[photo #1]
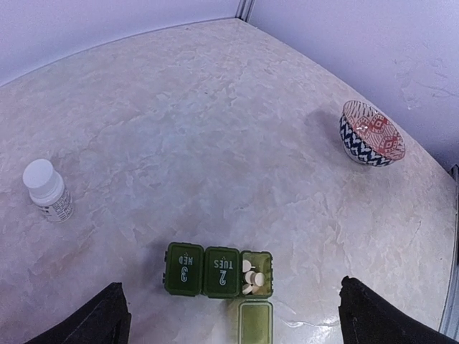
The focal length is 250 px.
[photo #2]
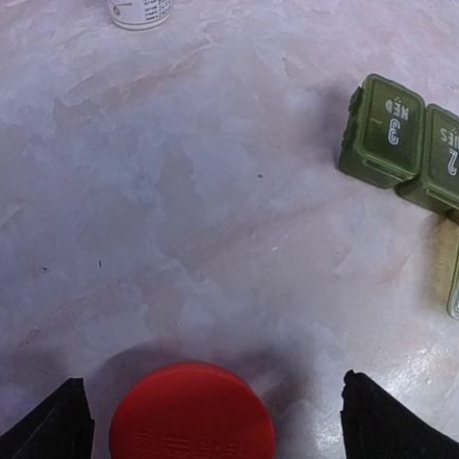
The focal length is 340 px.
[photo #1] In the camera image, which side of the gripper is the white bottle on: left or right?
left
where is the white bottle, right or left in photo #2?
left
